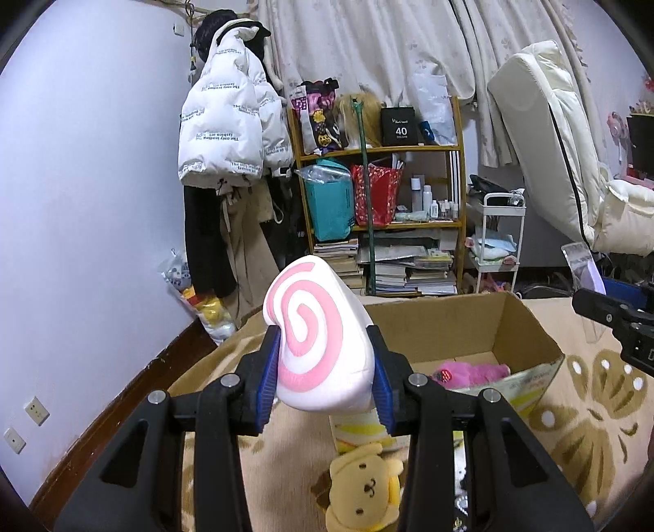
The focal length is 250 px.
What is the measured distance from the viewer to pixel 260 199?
102.6 centimetres

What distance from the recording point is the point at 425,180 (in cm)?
110.4

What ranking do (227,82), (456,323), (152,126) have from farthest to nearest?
(152,126) > (227,82) > (456,323)

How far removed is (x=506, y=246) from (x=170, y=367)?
1.561m

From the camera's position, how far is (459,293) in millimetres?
1049

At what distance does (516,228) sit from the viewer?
41.37 inches

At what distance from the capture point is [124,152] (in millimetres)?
726

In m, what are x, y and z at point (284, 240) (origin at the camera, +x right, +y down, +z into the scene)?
(-0.181, -0.125, 1.164)

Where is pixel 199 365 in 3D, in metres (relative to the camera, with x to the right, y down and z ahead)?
(-0.243, 0.193, 0.427)

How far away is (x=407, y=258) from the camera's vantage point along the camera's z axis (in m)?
1.076

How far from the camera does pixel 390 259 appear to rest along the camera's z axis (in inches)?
42.28

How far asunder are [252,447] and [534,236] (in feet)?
5.224

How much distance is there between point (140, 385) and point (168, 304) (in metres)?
0.407

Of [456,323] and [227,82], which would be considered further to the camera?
[227,82]

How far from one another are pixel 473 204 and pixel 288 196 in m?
0.831

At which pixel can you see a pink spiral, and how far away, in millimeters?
[317,340], 104 millimeters

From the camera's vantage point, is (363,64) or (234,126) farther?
(363,64)

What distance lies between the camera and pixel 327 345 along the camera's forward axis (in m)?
0.101
